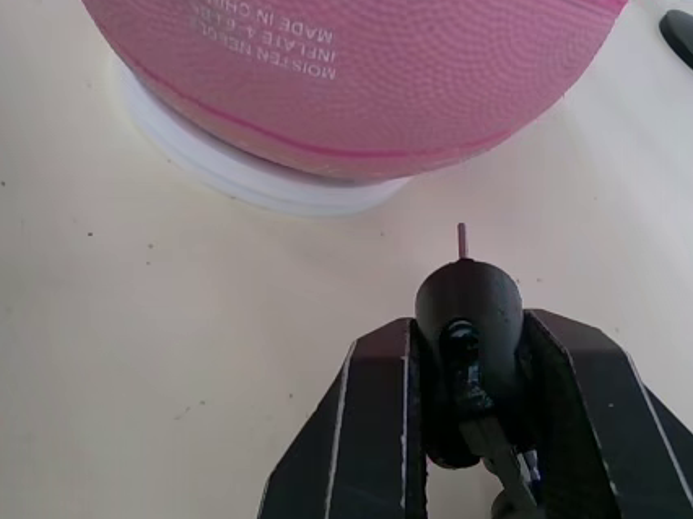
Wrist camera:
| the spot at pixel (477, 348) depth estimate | 0.086 meters. |
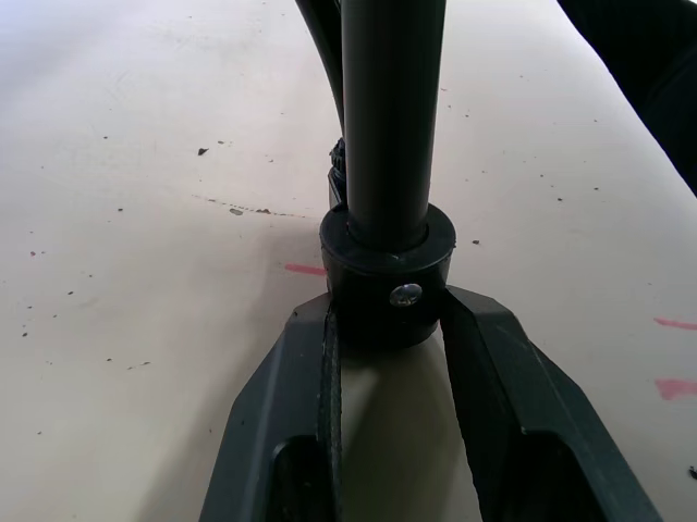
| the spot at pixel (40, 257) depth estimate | 0.116 meters. |
